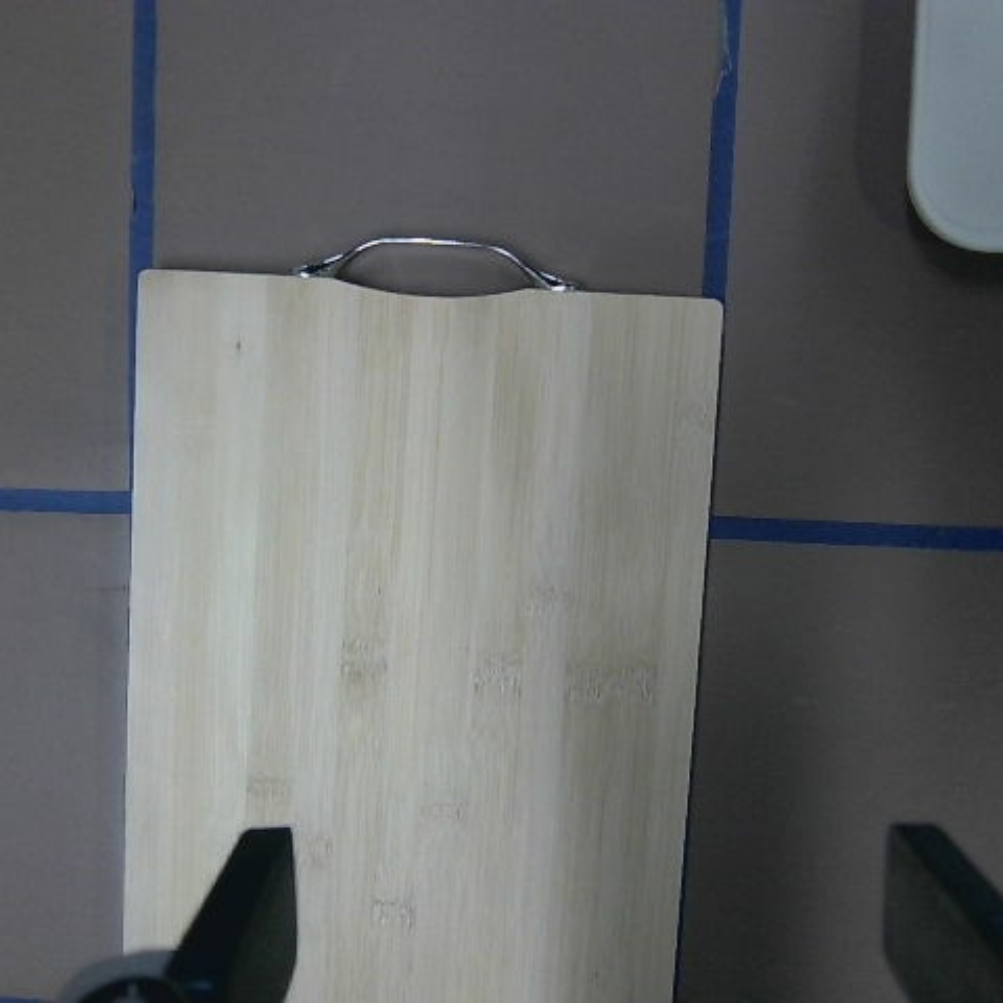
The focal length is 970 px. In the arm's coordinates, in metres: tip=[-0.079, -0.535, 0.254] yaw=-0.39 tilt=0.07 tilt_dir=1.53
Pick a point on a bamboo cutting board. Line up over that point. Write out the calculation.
Bamboo cutting board: at (421, 510)
Where the gripper would land: (556, 613)
Error right in the image ≈ -0.056 m
Error up in the image ≈ 0.044 m
Image right, in the arm's axes = (cos(yaw), sin(yaw)) = (cos(-0.39), sin(-0.39)) = (0.925, -0.380)
Image up, in the arm's axes = (-sin(yaw), cos(yaw)) = (0.380, 0.925)
Move = error right * image right + error up * image up = -0.056 * (0.925, -0.380) + 0.044 * (0.380, 0.925) = (-0.035, 0.062) m
Target = tip + move = (-0.079, -0.535) + (-0.035, 0.062) = (-0.114, -0.473) m
Distance to move = sqrt((-0.035)^2 + 0.062^2) = 0.071 m
Lined up before the move (within 0.02 m)? 0.071 >= 0.02, so no
